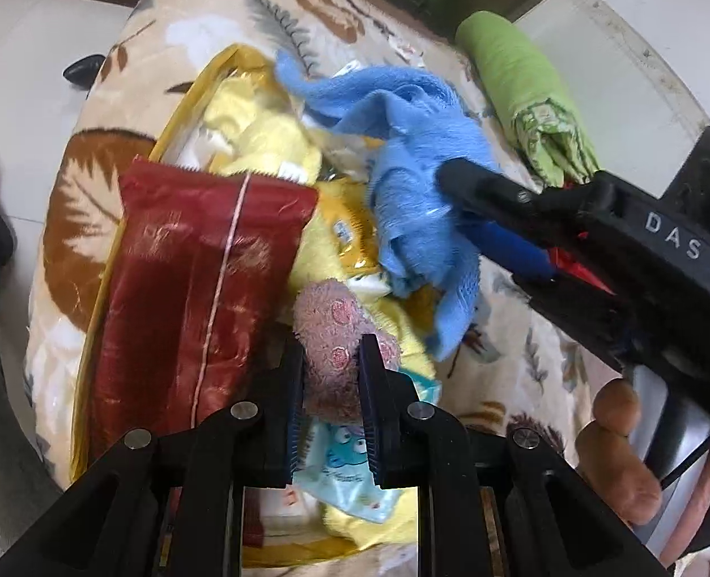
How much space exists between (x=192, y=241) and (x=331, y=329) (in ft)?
0.194

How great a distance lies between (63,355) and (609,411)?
257 millimetres

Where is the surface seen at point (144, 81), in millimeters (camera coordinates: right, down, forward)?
(-153, -150, 188)

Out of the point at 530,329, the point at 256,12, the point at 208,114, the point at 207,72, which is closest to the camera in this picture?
the point at 207,72

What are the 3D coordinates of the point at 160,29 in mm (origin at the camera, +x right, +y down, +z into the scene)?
(-168, -226, 207)

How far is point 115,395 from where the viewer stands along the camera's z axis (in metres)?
0.100

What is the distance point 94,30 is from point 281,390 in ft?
3.537

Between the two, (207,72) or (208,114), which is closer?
(207,72)

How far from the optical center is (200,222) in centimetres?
11.7

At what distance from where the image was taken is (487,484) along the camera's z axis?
68 mm

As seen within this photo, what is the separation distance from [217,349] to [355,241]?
0.093 meters

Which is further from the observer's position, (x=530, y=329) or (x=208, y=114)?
(x=530, y=329)

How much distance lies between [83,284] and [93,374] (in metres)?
0.076

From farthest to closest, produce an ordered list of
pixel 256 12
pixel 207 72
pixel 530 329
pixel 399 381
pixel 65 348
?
pixel 530 329 > pixel 256 12 > pixel 207 72 > pixel 65 348 > pixel 399 381

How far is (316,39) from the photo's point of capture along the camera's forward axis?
320 millimetres

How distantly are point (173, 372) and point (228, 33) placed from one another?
30.2cm

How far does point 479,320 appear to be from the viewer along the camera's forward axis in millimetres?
353

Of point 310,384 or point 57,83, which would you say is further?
point 57,83

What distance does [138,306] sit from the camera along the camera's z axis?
106 mm

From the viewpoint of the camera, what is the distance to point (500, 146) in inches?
23.20

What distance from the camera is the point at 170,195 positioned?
0.376 ft

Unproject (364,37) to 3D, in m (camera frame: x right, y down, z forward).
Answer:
(0.019, -0.348, 0.396)

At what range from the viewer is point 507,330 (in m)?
0.383
